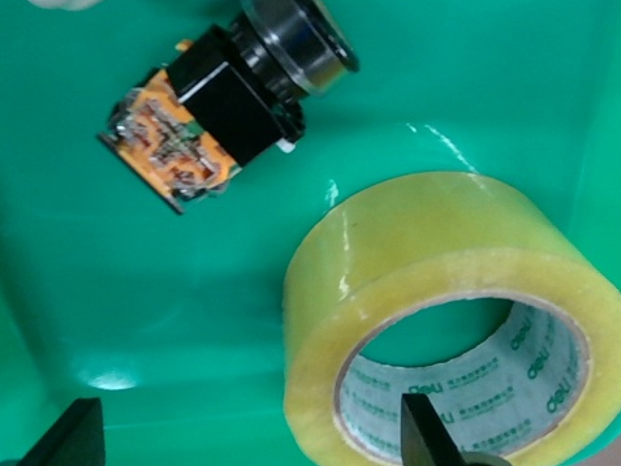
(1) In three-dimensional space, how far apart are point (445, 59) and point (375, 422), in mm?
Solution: 131 mm
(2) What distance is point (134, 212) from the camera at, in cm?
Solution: 17 cm
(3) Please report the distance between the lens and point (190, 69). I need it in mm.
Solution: 124 mm
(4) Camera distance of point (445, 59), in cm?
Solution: 15 cm
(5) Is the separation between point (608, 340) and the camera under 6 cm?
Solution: no
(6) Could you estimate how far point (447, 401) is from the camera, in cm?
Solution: 21 cm
